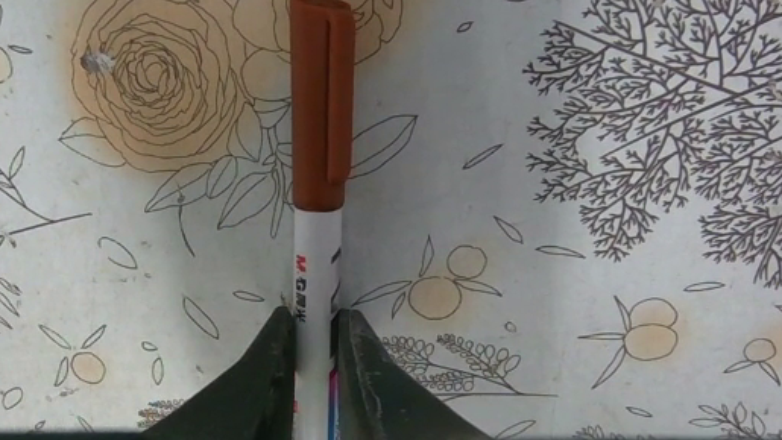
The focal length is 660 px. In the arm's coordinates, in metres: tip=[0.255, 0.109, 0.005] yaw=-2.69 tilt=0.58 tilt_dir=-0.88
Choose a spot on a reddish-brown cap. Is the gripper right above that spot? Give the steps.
Reddish-brown cap: pixel (319, 15)
Where the gripper would land: (320, 324)
Error right in the image ≈ 0.002 m
Error up in the image ≈ 0.067 m
Image right, in the arm's axes = (cos(yaw), sin(yaw)) = (cos(-2.69), sin(-2.69)) = (-0.900, -0.436)
Image up, in the arm's axes = (-sin(yaw), cos(yaw)) = (0.436, -0.900)
Move = error right × image right + error up × image up = 0.002 × (-0.900, -0.436) + 0.067 × (0.436, -0.900) = (0.027, -0.061) m
New position = tip + move = (0.255, 0.109) + (0.027, -0.061) = (0.282, 0.048) m
Length of the move = √(0.027² + (-0.061)²) = 0.067 m
Lined up (within 0.02 m)? 0.067 ≥ 0.02, so no
